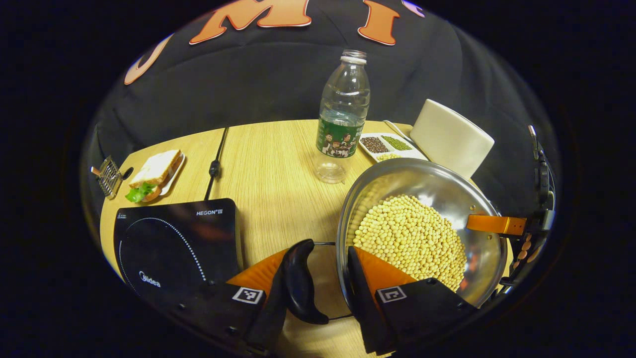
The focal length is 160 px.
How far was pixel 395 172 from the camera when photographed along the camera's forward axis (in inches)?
6.91

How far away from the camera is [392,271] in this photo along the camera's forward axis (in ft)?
0.271

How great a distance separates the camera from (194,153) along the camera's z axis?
0.292 meters

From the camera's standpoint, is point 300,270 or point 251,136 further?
point 251,136

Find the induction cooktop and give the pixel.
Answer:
(174, 243)

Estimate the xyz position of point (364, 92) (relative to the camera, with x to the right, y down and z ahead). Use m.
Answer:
(0.058, -0.120, 0.159)

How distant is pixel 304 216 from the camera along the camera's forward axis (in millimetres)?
217

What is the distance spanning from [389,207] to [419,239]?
0.064 metres

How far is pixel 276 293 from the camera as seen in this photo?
66mm

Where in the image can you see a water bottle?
(343, 117)

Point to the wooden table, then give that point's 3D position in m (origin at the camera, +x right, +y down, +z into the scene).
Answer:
(268,159), at (-0.095, -0.046, 0.296)

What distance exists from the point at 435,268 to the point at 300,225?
0.190 m

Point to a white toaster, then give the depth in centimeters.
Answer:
[449,136], 27.0 centimeters

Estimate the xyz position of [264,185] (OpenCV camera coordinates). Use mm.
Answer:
(-86, 10, 248)

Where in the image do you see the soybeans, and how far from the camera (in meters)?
(410, 238), 0.155 meters

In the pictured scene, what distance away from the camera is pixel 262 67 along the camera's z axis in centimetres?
28.3

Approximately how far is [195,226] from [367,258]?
0.180m

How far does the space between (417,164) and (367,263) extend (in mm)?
156

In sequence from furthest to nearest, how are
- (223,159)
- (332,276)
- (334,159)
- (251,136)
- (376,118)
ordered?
(376,118) > (251,136) > (223,159) > (334,159) > (332,276)

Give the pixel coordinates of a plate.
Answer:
(174,177)

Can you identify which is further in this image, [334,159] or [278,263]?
[334,159]

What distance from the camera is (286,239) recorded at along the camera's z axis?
0.616 ft

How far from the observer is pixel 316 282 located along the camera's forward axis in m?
0.149
